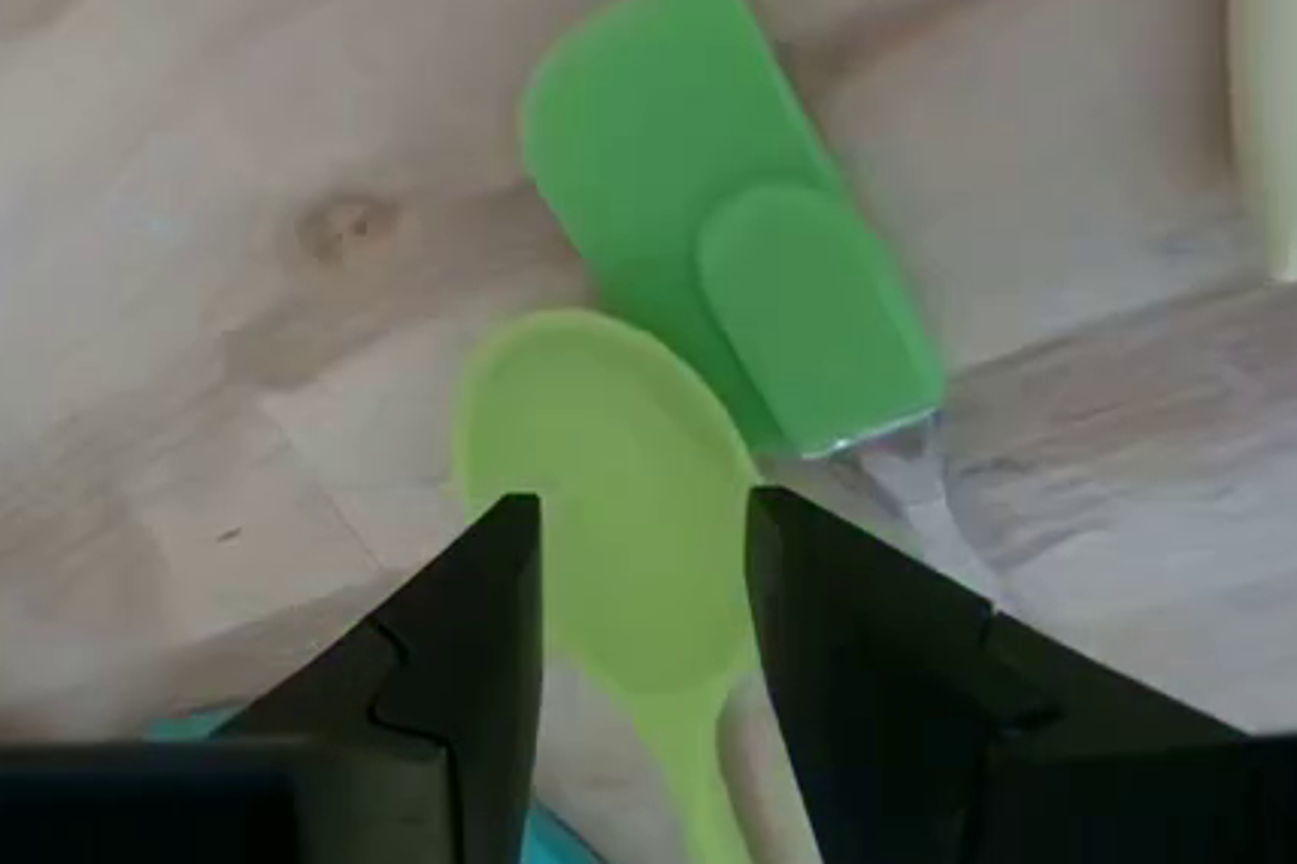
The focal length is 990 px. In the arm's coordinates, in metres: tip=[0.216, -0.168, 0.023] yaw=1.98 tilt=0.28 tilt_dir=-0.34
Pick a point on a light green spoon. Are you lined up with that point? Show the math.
Light green spoon: pixel (592, 422)
Where the gripper would land: (660, 387)
Error right in the image ≈ -0.009 m
Error up in the image ≈ -0.008 m
Image right, in the arm's axes = (cos(yaw), sin(yaw)) = (cos(1.98), sin(1.98)) = (-0.398, 0.917)
Image up, in the arm's axes = (-sin(yaw), cos(yaw)) = (-0.917, -0.398)
Move = error right × image right + error up × image up = -0.009 × (-0.398, 0.917) + (-0.008) × (-0.917, -0.398) = (0.011, -0.005) m
Target = tip + move = (0.216, -0.168) + (0.011, -0.005) = (0.227, -0.173) m
Distance to move = √(0.011² + (-0.005)²) = 0.012 m
Lined up (within 0.02 m)? 0.012 < 0.02, so yes
